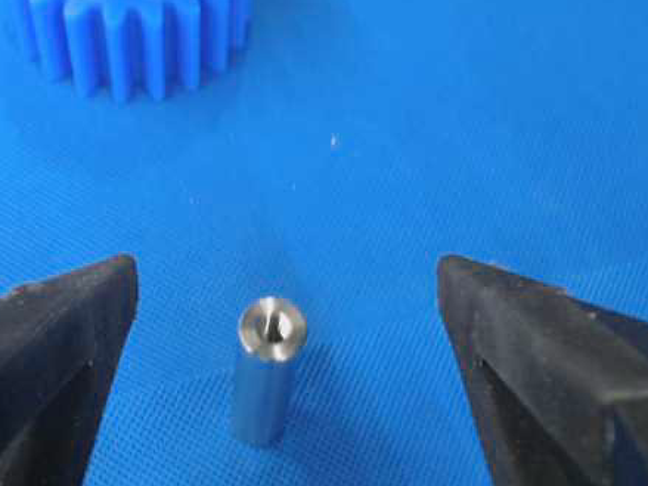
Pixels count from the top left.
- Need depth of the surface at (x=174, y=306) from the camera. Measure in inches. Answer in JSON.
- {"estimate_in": 8.4}
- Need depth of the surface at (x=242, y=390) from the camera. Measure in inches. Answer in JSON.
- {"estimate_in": 7.0}
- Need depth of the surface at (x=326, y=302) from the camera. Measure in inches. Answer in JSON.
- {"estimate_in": 8.6}
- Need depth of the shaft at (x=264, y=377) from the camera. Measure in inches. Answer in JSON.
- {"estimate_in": 6.7}
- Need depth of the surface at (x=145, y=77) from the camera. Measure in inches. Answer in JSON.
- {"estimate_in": 9.5}
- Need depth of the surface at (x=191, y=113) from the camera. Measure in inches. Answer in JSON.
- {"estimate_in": 9.5}
